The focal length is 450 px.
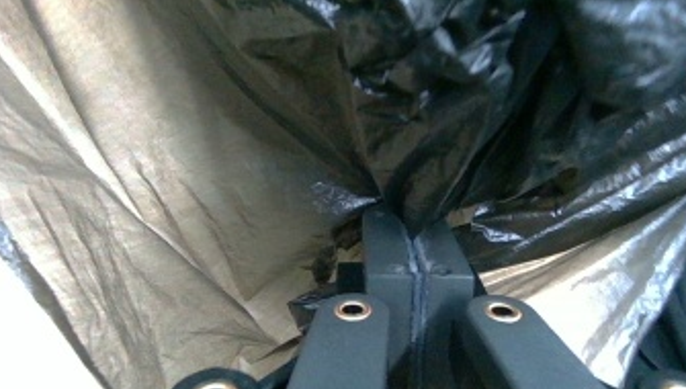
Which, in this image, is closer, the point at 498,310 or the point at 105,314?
the point at 498,310

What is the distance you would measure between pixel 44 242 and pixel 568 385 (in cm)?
23.4

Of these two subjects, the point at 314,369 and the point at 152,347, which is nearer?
the point at 314,369

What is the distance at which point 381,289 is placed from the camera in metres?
0.078

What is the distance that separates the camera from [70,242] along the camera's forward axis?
0.216 metres

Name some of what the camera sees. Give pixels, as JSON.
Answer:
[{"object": "trash bag", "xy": [234, 138]}]

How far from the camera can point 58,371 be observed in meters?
0.187

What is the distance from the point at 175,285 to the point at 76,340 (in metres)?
0.045

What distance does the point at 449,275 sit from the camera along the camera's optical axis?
7.7cm

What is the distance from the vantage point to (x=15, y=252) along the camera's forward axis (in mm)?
210

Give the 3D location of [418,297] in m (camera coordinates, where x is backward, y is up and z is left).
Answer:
(-0.079, -0.019, -0.014)

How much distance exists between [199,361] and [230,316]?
0.077 feet

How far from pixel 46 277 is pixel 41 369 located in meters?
0.042

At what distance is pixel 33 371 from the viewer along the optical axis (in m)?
0.185

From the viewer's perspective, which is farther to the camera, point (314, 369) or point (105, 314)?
point (105, 314)

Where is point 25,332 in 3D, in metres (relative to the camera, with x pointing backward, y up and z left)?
(-0.193, -0.059, 0.136)

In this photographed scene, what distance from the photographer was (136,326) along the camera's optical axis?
0.658 feet

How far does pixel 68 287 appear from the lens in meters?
0.205
